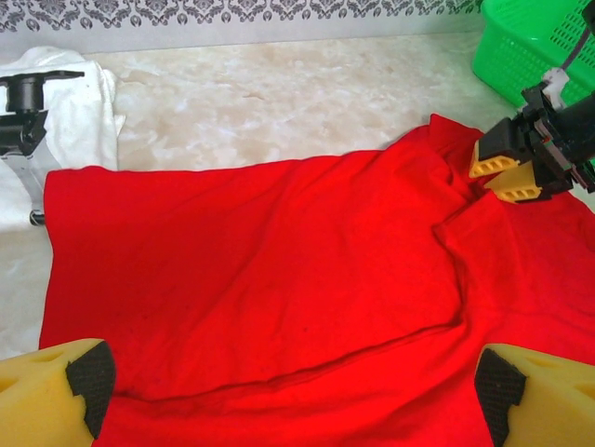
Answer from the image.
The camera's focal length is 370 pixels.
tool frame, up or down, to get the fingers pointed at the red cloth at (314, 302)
down
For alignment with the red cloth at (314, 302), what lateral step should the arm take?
right 2.0 cm
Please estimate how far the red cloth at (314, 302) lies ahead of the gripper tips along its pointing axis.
21.4 cm
